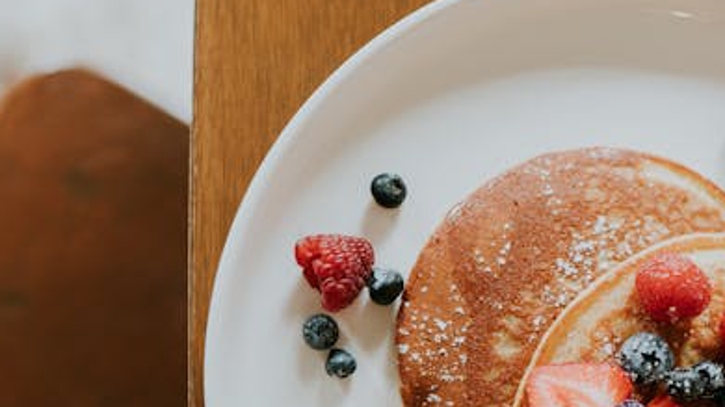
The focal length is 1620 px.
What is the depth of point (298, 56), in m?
0.561
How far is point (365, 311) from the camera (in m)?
0.551
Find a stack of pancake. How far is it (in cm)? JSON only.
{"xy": [586, 309], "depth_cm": 52.8}
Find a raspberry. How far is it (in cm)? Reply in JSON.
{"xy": [335, 266], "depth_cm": 53.4}
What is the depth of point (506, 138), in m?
0.558
